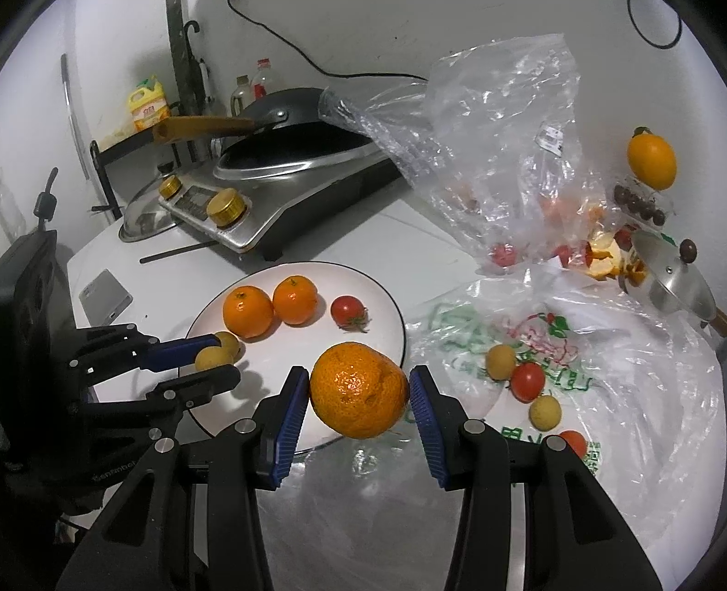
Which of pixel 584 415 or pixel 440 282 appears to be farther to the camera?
pixel 440 282

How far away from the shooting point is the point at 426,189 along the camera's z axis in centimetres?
33.5

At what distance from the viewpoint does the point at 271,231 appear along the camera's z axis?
283mm

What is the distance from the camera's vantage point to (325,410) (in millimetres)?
105

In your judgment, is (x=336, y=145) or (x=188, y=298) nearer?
(x=188, y=298)

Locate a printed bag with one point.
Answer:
(639, 392)

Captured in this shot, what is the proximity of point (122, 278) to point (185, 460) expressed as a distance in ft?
1.44

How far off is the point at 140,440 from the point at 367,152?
376 mm

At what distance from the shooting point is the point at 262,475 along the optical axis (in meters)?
0.06

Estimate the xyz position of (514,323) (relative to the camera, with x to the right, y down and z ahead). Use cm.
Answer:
(12.0, 2.2, 20.2)

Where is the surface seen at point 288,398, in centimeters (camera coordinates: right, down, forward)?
(-2.7, 3.7, 9.4)

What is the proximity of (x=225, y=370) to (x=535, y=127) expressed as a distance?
1.146ft

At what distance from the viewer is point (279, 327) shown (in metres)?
0.24

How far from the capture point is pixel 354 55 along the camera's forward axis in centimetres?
47.1

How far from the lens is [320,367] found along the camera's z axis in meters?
0.11

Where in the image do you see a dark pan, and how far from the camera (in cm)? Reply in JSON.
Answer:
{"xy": [289, 148], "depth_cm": 34.5}

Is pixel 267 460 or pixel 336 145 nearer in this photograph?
pixel 267 460

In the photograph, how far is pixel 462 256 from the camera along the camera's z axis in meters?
0.31

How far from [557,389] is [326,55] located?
0.77 metres
